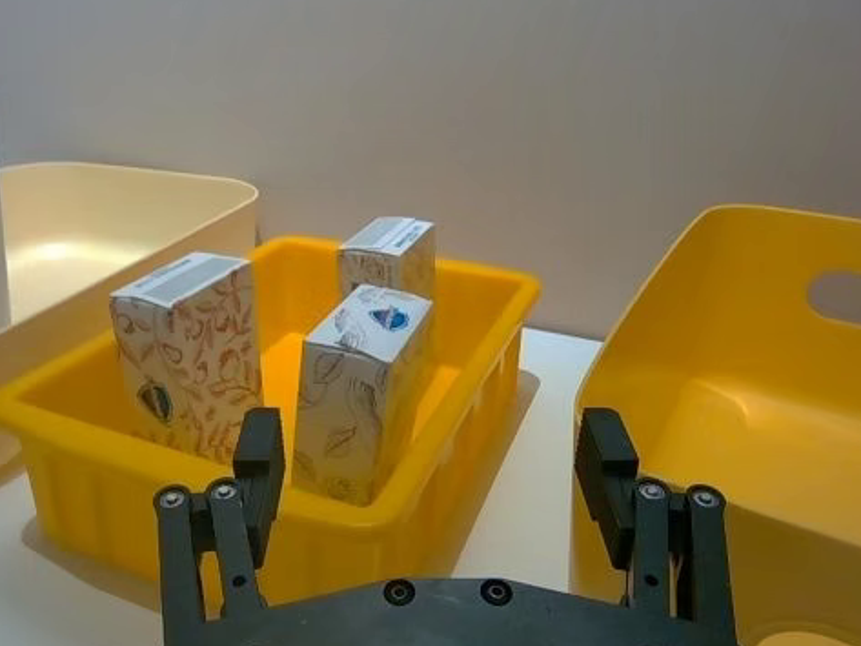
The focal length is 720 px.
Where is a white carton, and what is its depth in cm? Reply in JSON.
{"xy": [186, 321], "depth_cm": 30.8}
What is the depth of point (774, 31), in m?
0.406
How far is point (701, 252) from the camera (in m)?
0.395
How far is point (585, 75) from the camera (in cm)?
45.3
